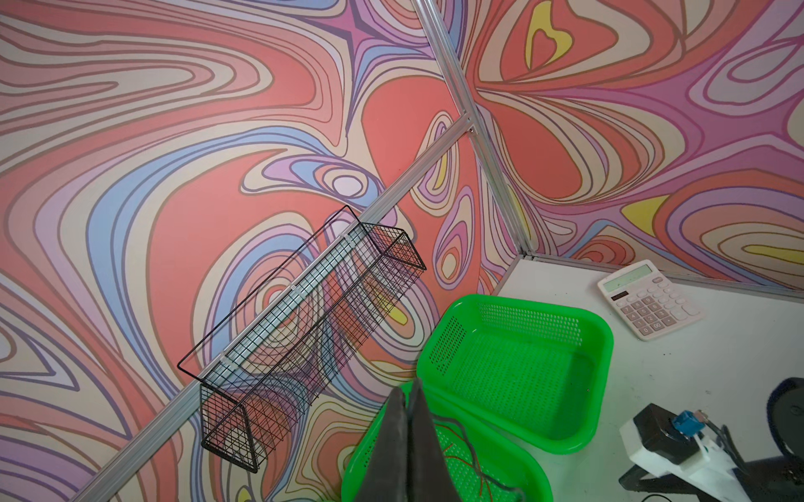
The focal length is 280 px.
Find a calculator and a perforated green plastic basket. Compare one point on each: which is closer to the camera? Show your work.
Calculator: pixel (646, 298), depth: about 59.7 cm
Perforated green plastic basket: pixel (515, 358), depth: about 67.6 cm
Comparison: 59.7 < 67.6
Answer: calculator
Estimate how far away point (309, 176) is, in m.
0.56
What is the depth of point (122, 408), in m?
0.43
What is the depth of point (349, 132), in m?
0.59
